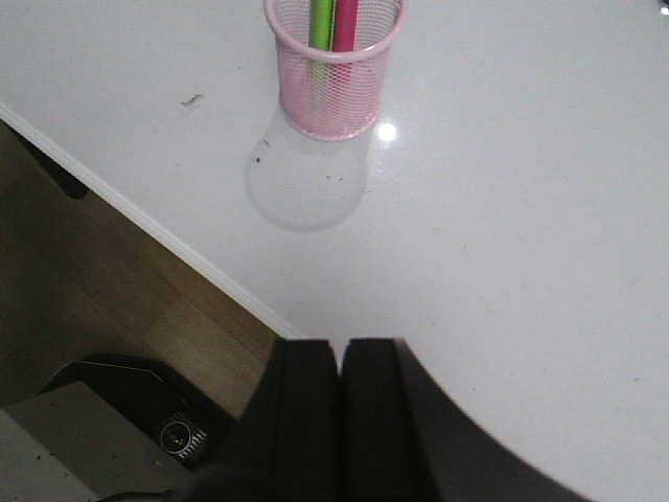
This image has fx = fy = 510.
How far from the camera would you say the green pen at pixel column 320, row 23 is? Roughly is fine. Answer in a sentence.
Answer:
The green pen at pixel column 320, row 23 appears at a camera distance of 0.35 m.
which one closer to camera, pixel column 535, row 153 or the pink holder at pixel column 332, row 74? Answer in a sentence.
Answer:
For pixel column 535, row 153 versus the pink holder at pixel column 332, row 74, closer to the camera is the pink holder at pixel column 332, row 74.
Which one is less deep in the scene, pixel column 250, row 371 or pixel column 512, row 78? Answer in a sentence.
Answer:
Of pixel column 250, row 371 and pixel column 512, row 78, the shallower in depth is pixel column 512, row 78.
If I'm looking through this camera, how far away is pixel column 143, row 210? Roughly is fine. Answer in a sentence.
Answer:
In camera coordinates, pixel column 143, row 210 has a depth of 0.38 m.
